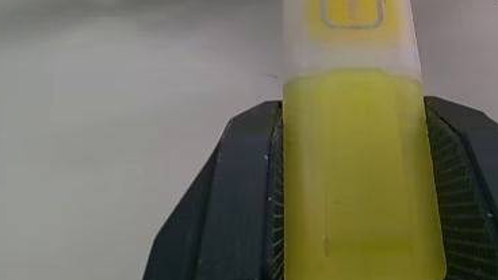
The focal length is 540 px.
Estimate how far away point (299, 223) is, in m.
0.081
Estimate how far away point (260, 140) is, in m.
0.077
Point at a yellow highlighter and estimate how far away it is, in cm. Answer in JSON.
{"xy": [361, 215], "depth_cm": 8.0}
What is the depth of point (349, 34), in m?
0.098
